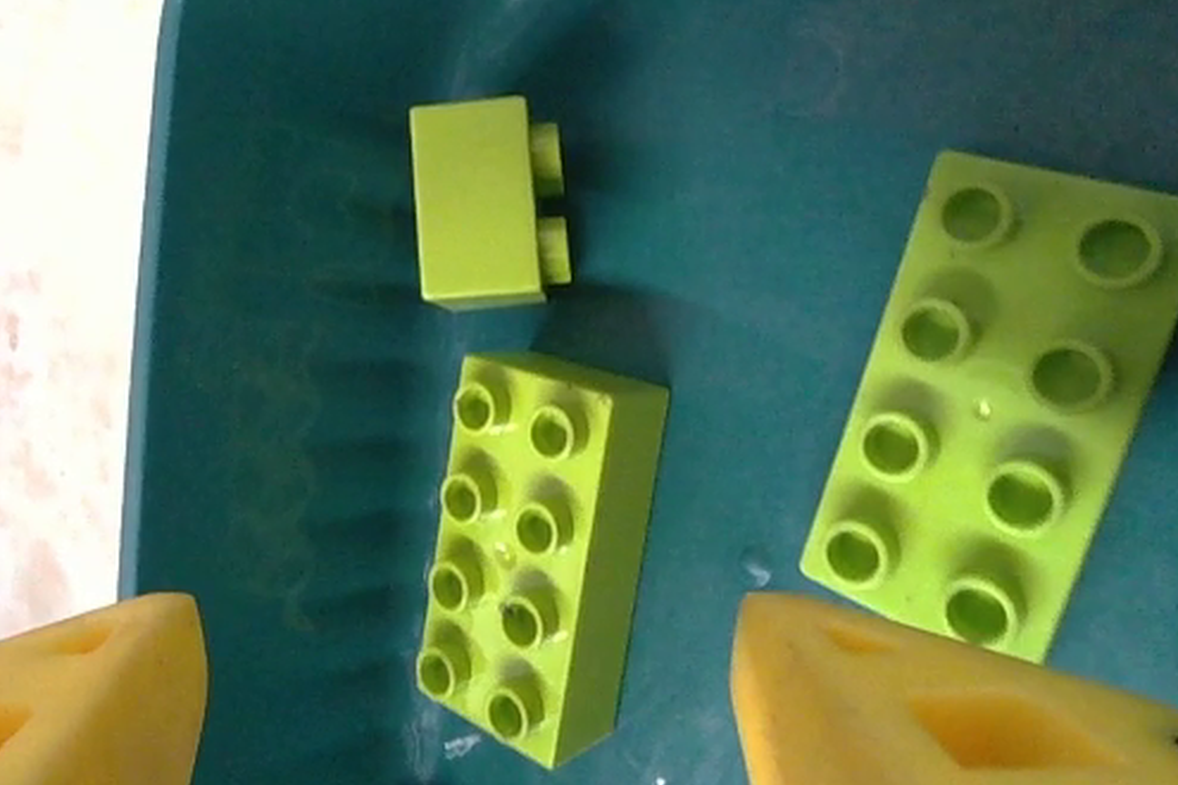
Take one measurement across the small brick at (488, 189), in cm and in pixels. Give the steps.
Actual size ~ 3.3 cm
Edge pixels: (481, 100), (497, 304)
Apparent size = sqrt((497 - 481)**2 + (304 - 100)**2) = 205 px
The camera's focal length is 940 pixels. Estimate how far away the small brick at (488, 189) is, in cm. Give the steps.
Distance from the camera = focal length * actual size / apparent size = 940 * 3.3 / 205 = 15.1 cm
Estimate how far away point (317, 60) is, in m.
0.17
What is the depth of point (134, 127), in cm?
28.4
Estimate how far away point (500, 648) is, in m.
0.16
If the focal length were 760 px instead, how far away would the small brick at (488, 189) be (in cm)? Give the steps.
Distance from the camera = focal length * actual size / apparent size = 760 * 3.3 / 205 = 12.2 cm
